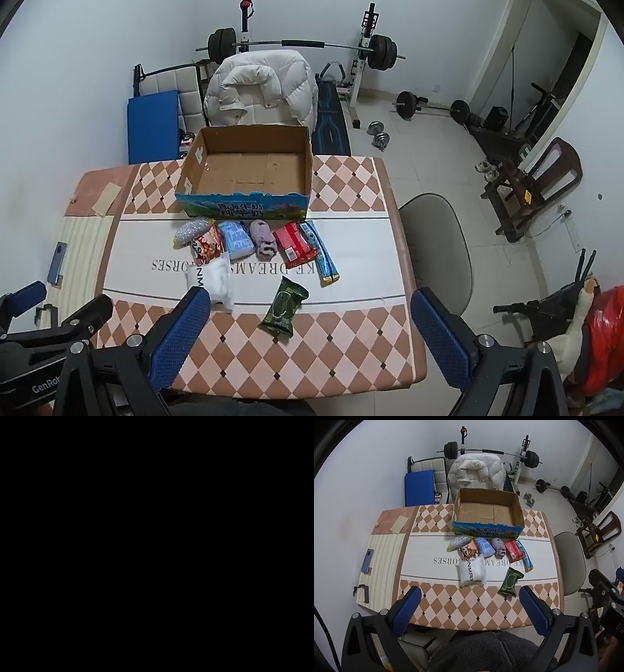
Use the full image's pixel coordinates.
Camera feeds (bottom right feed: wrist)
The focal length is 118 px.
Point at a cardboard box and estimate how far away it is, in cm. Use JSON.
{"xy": [519, 511], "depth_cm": 57.1}
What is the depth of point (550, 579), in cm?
48.8
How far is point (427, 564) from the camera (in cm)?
51.3
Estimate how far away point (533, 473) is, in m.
1.857
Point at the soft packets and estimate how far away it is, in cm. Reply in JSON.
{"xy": [488, 548], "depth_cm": 52.6}
